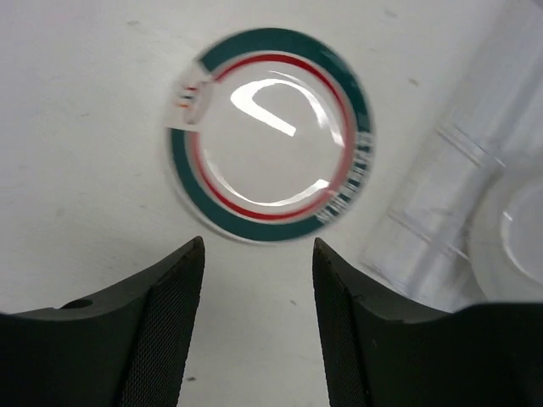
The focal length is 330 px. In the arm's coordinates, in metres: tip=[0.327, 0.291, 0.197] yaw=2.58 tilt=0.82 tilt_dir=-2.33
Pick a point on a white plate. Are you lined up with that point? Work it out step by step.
White plate: pixel (270, 135)
Where the gripper would land if it went straight down: (226, 208)
Error right in the picture ≈ 0.043 m
Error up in the picture ≈ 0.073 m
Picture right, in the arm's axes = (cos(yaw), sin(yaw)) = (cos(2.58), sin(2.58)) = (-0.846, 0.533)
Picture up, in the arm's axes = (-sin(yaw), cos(yaw)) = (-0.533, -0.846)
Move = error right × picture right + error up × picture up = 0.043 × (-0.846, 0.533) + 0.073 × (-0.533, -0.846) = (-0.075, -0.039) m
Target = tip + move = (0.327, 0.291) + (-0.075, -0.039) = (0.252, 0.252) m
Length of the move = √((-0.075)² + (-0.039)²) = 0.085 m
Lined up (within 0.02 m)? 0.085 ≥ 0.02, so no
